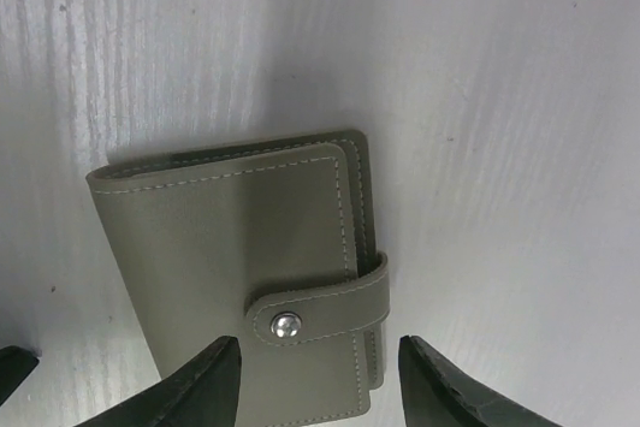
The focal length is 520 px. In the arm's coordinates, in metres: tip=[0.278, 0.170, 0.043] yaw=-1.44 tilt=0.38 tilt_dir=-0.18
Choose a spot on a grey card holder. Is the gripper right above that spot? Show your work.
Grey card holder: at (238, 227)
Spot straight below the gripper: (311, 312)
Offset right in the picture: about -0.020 m
Offset up in the picture: about 0.029 m
Picture right, in the arm's axes = (cos(yaw), sin(yaw)) = (cos(-1.44), sin(-1.44)) = (0.130, -0.991)
Picture up, in the arm's axes = (-sin(yaw), cos(yaw)) = (0.991, 0.130)
Move = offset right * picture right + offset up * picture up = -0.020 * (0.130, -0.991) + 0.029 * (0.991, 0.130) = (0.026, 0.024) m
Target = tip + move = (0.278, 0.170) + (0.026, 0.024) = (0.304, 0.194) m
Length of the move = sqrt(0.026^2 + 0.024^2) = 0.035 m
Lined up (within 0.02 m)? 0.035 >= 0.02, so no
